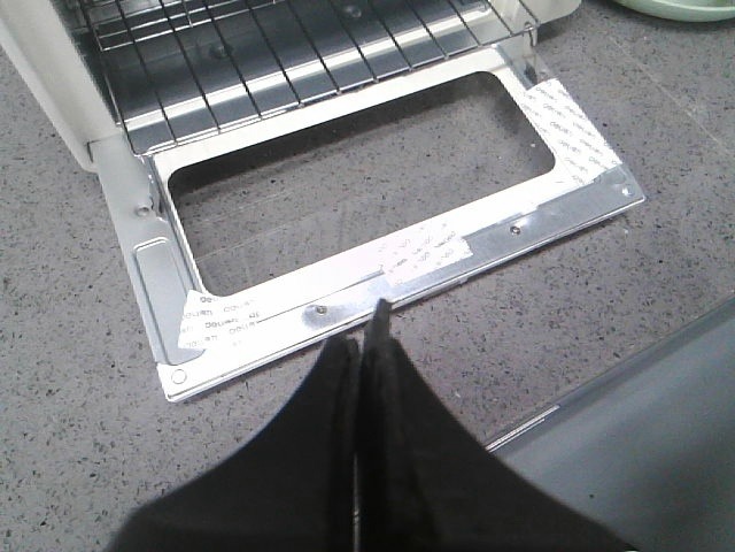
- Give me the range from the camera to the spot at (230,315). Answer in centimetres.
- about 28.8cm
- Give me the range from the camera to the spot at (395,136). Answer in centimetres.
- about 39.5cm
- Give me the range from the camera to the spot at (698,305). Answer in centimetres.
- about 33.9cm
